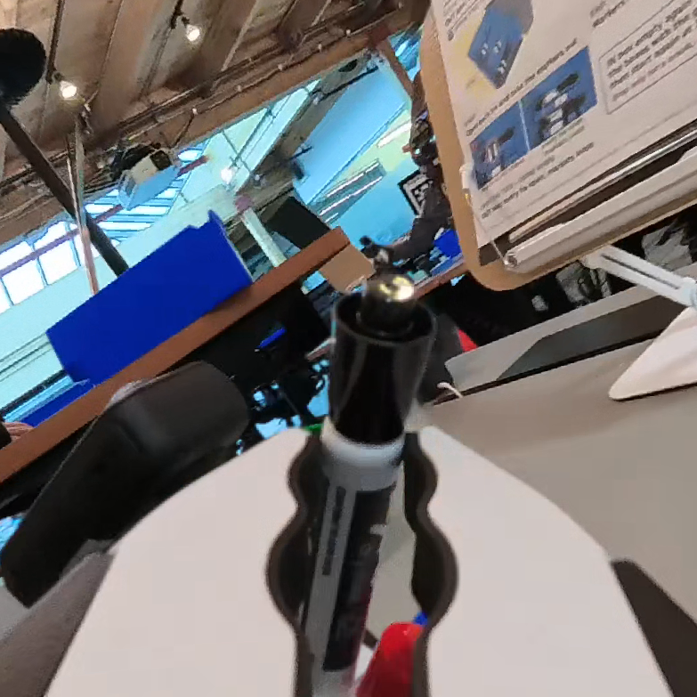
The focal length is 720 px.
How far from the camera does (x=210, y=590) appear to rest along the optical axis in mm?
86

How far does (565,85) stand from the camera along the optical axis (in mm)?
499

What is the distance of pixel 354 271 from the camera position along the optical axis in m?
2.727

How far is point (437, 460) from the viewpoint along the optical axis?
11.6cm

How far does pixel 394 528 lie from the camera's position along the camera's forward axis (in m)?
0.617

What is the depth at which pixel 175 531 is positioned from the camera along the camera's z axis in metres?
0.097

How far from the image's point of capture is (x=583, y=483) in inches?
18.45
